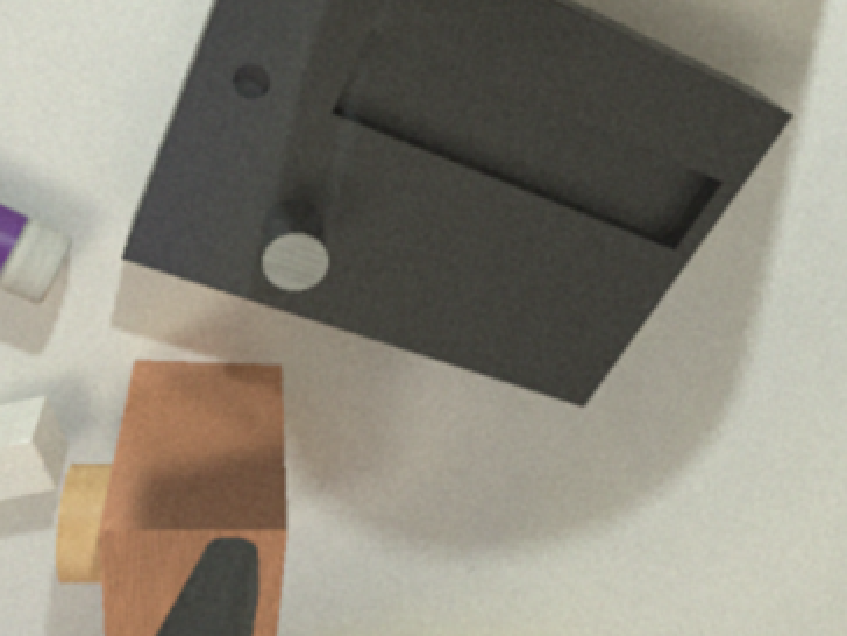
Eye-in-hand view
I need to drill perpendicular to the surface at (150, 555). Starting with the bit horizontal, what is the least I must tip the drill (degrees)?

90 degrees.

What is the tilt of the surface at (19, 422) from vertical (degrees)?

0 degrees.

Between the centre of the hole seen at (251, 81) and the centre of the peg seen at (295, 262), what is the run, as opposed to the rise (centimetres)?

4 centimetres.

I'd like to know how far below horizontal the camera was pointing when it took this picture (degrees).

54 degrees.

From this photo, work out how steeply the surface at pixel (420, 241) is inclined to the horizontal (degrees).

0 degrees.

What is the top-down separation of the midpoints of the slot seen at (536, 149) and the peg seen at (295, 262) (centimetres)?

6 centimetres.

